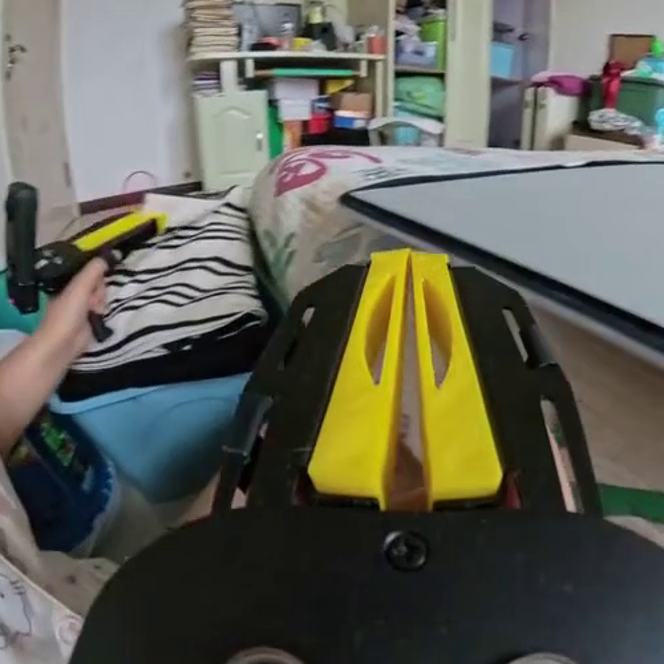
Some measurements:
The camera is separated from the surface at (476, 72) by two hundred ninety-two centimetres.
The direct distance between the surface at (340, 9) and the surface at (476, 72) works out to one hundred fifty-three centimetres.
As the crow flies, the surface at (291, 129) to the surface at (509, 88) is two hundred forty-six centimetres.
